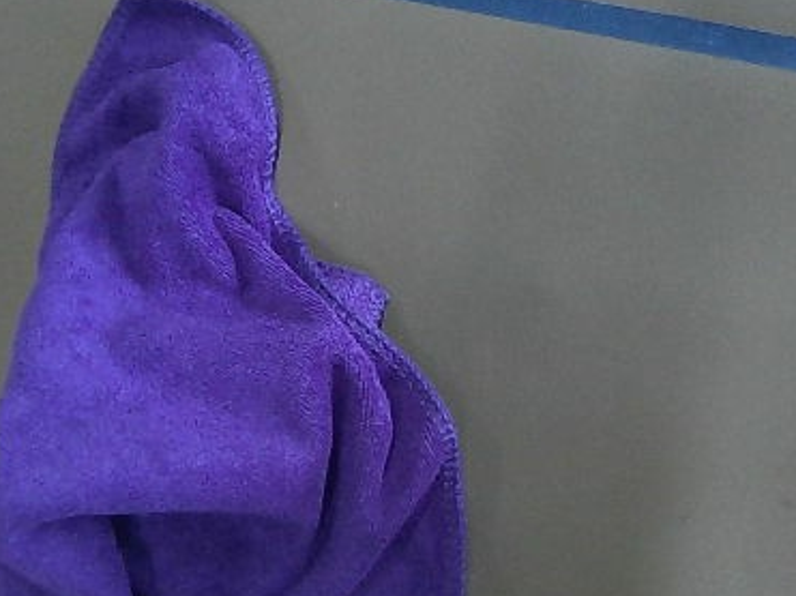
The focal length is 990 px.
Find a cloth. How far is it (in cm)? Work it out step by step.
Pixel: (222, 408)
Edges: (4, 383), (402, 353)
Span in the image = √((402 - 4)² + (383 - 353)²) = 399 px
True span ≈ 11.4 cm
Distance from the camera = focal length × true span / span in the image = 990 × 11.4 / 399 = 28.3 cm
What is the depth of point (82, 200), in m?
0.315
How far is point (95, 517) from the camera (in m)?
0.282
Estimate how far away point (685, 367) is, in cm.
31.6
